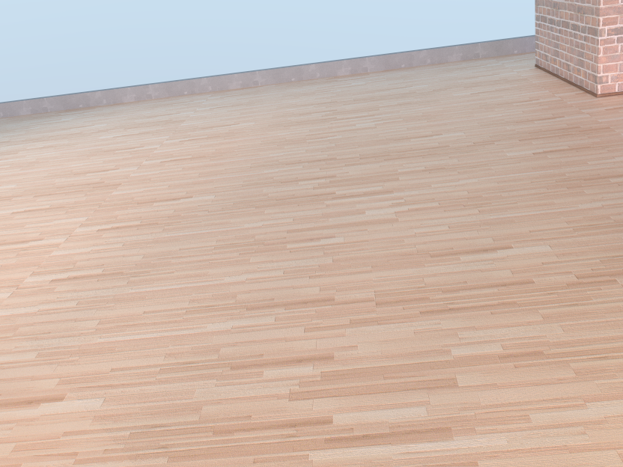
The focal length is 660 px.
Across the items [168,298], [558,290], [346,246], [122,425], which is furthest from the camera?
[346,246]

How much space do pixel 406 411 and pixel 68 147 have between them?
396 centimetres

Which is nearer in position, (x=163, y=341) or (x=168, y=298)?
(x=163, y=341)

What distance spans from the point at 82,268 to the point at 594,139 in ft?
8.13

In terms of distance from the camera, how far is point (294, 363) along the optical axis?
5.76 feet

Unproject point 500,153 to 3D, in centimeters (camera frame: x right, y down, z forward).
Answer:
(94, -40, 329)

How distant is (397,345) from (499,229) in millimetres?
838

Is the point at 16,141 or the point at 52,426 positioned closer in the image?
the point at 52,426

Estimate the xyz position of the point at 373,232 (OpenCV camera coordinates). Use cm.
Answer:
(24, 0, 254)

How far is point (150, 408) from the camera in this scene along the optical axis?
1654 mm

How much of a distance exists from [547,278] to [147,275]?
1385 mm

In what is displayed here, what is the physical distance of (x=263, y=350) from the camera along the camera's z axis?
72.3 inches

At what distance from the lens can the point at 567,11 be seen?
4.51 meters

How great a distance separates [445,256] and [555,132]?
1621 mm

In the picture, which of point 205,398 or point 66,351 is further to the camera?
point 66,351

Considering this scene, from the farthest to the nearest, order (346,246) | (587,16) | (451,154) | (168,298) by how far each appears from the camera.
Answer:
(587,16)
(451,154)
(346,246)
(168,298)

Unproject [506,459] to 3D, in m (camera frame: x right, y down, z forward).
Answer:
(0.39, 0.45, 1.32)

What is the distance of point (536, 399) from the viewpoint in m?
1.48

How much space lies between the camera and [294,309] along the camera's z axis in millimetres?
2037

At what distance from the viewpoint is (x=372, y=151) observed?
363cm

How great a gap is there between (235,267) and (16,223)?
145 centimetres

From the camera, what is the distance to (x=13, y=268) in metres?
2.68

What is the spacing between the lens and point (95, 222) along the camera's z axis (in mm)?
3095
